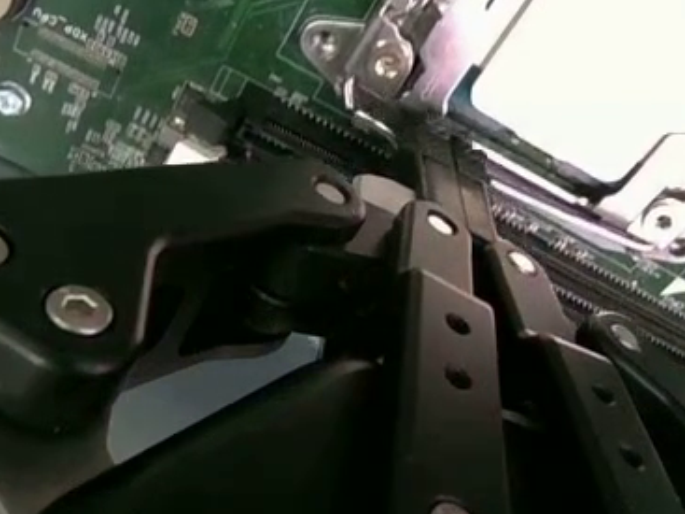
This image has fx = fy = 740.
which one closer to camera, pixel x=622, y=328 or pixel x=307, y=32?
pixel x=622, y=328

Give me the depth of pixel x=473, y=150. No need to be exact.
approx. 153 mm

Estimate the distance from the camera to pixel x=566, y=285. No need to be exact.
approx. 174 mm

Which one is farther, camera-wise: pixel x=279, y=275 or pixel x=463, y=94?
pixel x=463, y=94

